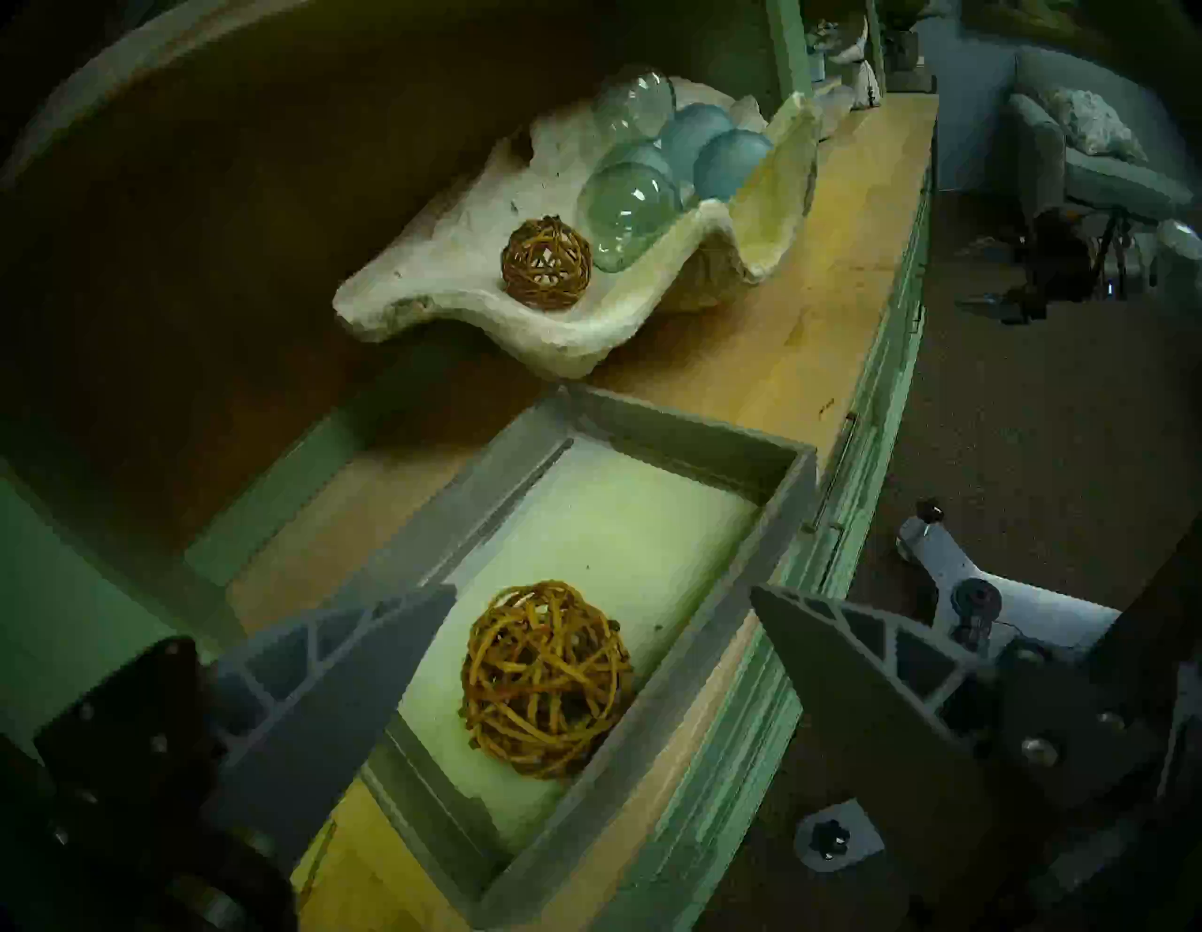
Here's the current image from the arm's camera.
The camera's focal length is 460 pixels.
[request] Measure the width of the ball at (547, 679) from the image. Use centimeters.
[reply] 7.4
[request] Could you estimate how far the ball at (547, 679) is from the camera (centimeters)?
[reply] 17.8
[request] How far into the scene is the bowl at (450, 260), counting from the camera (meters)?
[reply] 0.393
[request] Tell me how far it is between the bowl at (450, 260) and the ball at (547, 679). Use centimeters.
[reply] 36.1
